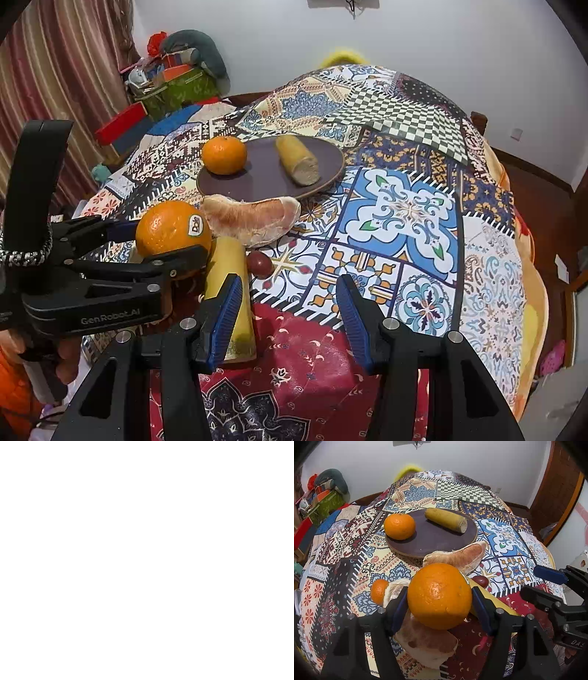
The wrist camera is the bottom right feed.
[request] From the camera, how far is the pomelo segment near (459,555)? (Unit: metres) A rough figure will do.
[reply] 0.17 m
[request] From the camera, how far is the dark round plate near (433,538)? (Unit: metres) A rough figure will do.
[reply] 0.23 m
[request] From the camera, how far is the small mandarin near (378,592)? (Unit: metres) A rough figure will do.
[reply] 0.13 m
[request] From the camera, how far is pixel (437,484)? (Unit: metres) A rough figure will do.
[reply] 0.42 m
